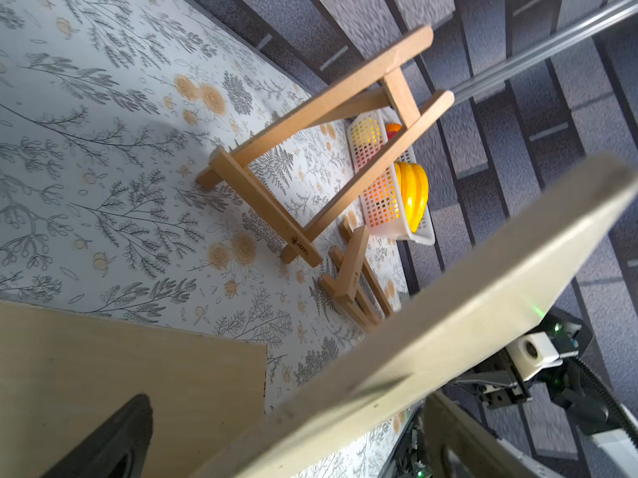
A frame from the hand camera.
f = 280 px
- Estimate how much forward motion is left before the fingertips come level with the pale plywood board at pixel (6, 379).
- 5.4 centimetres in the pointing direction.
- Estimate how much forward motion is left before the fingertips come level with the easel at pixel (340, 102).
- 26.8 centimetres in the pointing direction.
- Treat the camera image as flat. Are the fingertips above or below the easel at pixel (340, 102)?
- The fingertips appear below the easel at pixel (340, 102) in the camera image.
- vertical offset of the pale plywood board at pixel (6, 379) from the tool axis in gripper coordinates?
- Move 5.6 centimetres down.
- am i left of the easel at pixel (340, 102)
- yep
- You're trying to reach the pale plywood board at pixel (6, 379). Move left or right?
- Going by the photo, left.
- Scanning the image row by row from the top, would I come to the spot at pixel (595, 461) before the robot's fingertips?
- Nope.
